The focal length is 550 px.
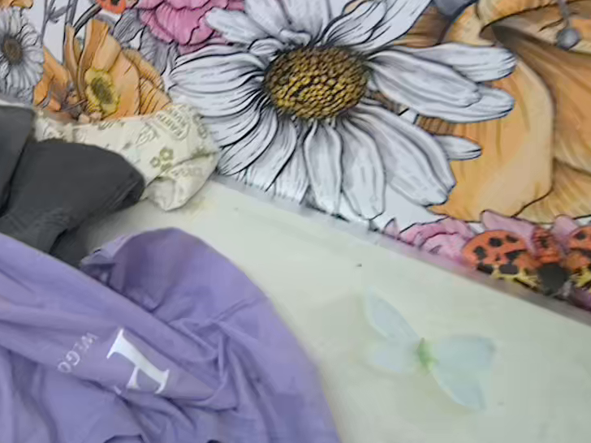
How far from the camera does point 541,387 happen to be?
53.7 cm

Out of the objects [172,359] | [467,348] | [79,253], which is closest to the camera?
[172,359]

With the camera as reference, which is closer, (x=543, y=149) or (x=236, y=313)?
(x=236, y=313)

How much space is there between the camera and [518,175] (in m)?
0.600

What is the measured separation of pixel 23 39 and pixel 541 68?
0.607 metres

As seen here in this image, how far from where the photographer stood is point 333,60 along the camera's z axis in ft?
1.938

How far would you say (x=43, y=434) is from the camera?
34.8 cm

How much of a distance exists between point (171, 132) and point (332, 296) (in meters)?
0.235

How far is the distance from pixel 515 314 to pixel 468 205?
0.101 metres

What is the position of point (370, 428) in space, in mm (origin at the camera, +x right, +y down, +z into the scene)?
(46, 144, 466)

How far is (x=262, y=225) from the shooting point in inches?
24.26

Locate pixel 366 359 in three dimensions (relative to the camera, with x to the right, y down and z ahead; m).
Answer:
(0.049, 0.107, 0.514)

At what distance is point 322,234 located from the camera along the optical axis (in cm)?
62.5

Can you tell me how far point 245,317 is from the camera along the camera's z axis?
47.9cm

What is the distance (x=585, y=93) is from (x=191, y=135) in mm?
347

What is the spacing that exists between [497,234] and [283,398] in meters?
0.307

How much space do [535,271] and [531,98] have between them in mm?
167

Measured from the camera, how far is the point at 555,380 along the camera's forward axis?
547mm

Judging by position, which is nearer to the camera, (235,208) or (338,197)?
(235,208)

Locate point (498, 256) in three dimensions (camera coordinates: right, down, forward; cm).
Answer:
(18.2, 2.9, 64.9)

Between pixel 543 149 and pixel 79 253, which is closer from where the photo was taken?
pixel 79 253

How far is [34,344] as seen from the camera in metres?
0.345

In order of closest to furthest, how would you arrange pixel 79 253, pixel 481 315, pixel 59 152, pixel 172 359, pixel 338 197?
pixel 172 359 < pixel 79 253 < pixel 59 152 < pixel 481 315 < pixel 338 197
